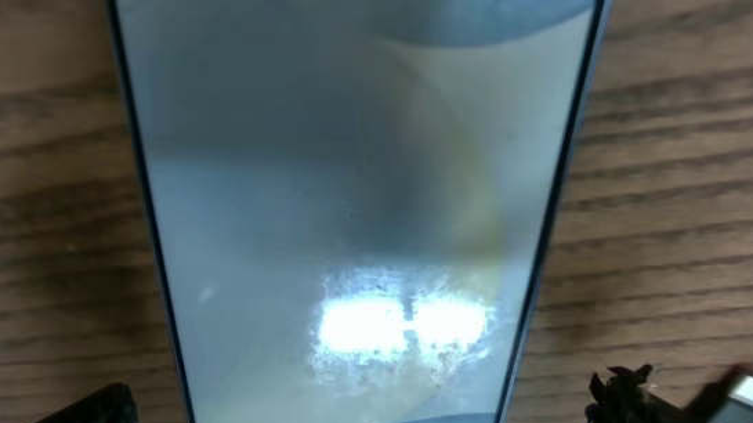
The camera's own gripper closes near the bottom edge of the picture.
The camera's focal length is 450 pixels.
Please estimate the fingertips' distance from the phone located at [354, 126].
Around 2.3 inches, I'd say.

